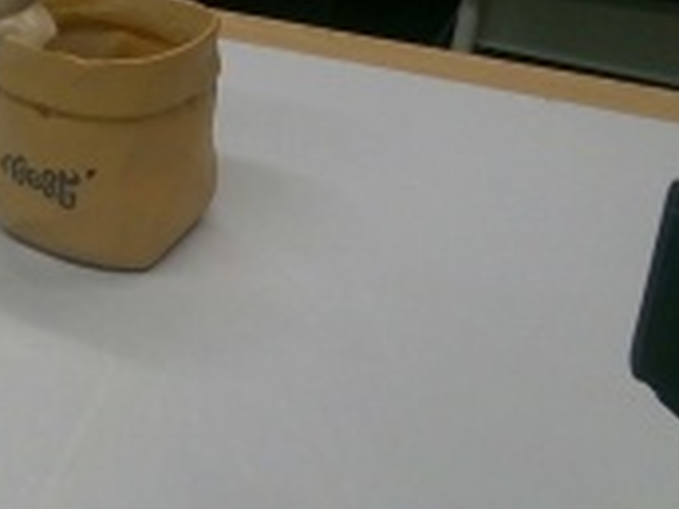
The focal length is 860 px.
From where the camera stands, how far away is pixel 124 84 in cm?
24.4

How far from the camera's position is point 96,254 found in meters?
0.275

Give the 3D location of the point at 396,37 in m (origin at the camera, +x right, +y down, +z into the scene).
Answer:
(0.110, -0.437, 1.761)

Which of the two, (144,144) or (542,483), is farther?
(144,144)

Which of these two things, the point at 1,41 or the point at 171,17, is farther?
the point at 171,17

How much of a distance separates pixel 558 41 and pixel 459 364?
154.1 cm

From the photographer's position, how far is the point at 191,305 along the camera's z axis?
27.5cm

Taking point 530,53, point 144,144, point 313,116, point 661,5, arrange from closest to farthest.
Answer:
1. point 144,144
2. point 313,116
3. point 661,5
4. point 530,53

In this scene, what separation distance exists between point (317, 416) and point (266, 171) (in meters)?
0.136

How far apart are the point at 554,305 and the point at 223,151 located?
146 mm

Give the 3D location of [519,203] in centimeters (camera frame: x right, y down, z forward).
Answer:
(6.7, -2.1, 35.6)

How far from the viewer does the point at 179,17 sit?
0.292 metres

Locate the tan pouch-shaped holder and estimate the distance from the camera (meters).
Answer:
[96, 151], 0.255 meters

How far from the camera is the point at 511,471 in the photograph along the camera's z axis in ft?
0.783

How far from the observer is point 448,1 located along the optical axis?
1.696 m

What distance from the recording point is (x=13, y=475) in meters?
0.211

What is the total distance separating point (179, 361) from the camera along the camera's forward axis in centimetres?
25.4

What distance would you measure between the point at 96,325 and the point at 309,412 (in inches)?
2.81
